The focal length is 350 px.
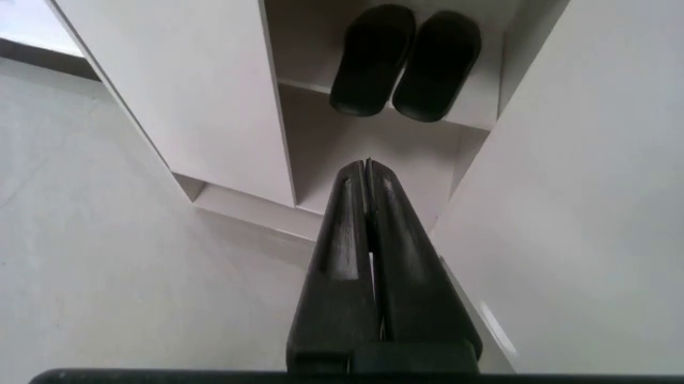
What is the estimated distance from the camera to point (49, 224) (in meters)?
0.756

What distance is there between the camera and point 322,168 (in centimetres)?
68.3

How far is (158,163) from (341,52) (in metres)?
0.570

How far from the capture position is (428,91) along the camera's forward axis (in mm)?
445

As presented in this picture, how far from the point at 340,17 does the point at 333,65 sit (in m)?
0.098

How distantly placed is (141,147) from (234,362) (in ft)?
1.897

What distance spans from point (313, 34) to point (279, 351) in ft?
1.739

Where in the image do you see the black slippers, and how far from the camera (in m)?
(432, 68), 0.451 m

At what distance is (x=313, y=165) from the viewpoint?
68.4 centimetres

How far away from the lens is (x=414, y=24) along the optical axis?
19.48 inches

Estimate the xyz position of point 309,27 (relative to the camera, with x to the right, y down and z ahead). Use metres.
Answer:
(-0.046, -0.255, 0.535)

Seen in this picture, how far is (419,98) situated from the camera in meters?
0.444

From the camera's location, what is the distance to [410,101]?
44.5 centimetres

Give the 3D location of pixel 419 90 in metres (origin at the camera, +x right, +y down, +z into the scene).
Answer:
(0.103, -0.131, 0.447)

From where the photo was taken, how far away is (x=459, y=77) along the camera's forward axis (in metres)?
0.440
